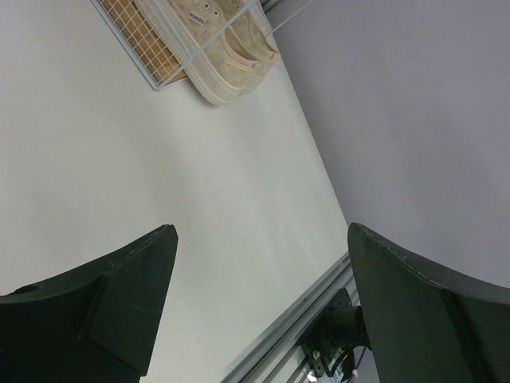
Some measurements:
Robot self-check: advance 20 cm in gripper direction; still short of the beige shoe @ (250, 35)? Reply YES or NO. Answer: YES
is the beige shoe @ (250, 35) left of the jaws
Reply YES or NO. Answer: YES
